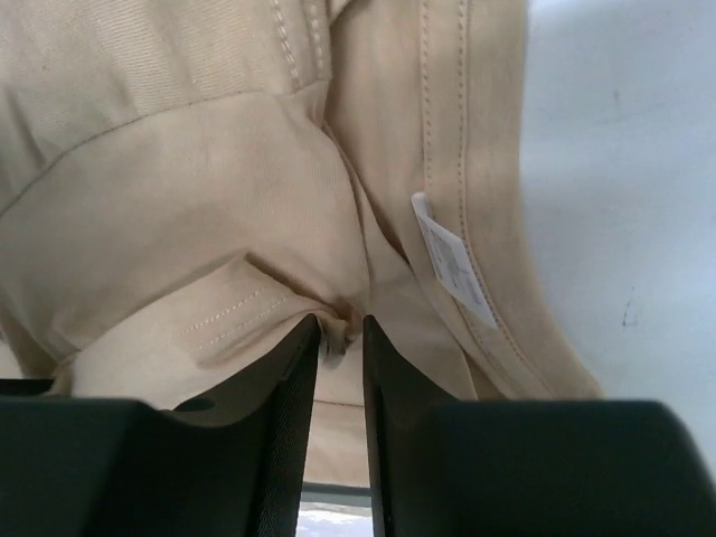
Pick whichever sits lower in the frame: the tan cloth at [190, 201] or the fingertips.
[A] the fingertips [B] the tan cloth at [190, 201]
[A]
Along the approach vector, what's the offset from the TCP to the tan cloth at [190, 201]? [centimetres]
2.7 cm
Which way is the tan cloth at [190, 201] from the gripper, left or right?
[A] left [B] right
[A]
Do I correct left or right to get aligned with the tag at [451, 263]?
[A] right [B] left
[A]
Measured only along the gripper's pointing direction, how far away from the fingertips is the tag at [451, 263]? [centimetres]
0.5 cm
